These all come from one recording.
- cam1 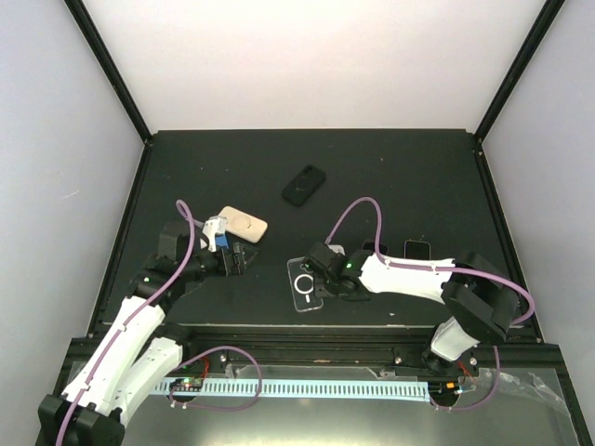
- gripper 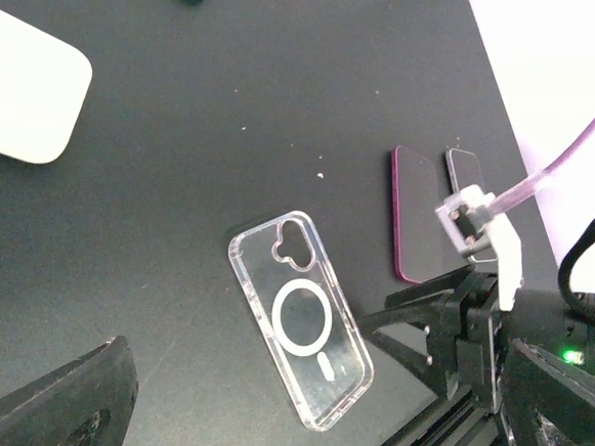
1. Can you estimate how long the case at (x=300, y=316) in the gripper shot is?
156 mm.
